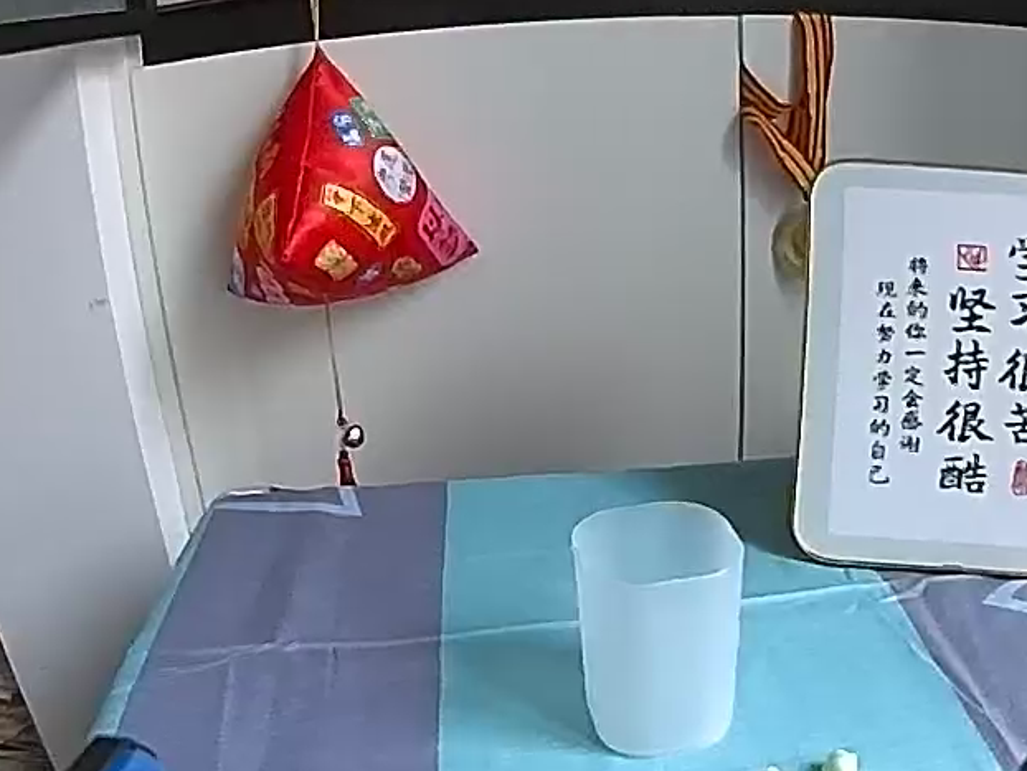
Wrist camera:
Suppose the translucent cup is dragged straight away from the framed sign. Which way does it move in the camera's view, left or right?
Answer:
left
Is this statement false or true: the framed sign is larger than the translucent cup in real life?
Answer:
true
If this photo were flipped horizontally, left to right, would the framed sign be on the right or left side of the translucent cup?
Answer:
left
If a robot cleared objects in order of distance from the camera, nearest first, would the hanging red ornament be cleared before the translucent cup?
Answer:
no
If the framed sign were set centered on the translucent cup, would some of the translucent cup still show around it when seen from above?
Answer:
no
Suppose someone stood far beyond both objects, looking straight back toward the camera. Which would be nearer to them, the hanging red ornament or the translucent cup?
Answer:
the hanging red ornament
